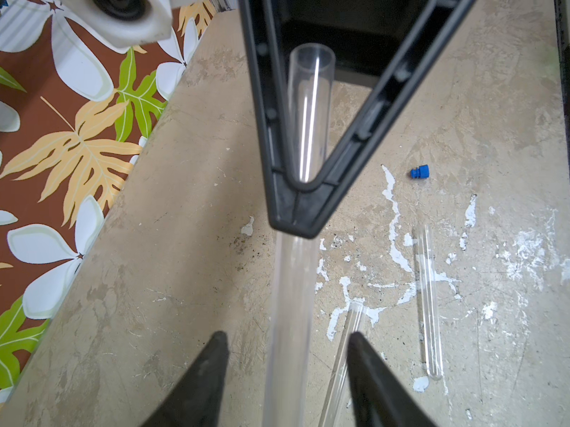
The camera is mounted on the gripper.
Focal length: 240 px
Would shoving the blue stopper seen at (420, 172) leftward bring it closer to the middle of the picture? Answer in JSON. Answer: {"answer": "yes"}
After spinning the image half a turn, is the tube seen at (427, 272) on the left-hand side? Answer in JSON. Answer: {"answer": "yes"}
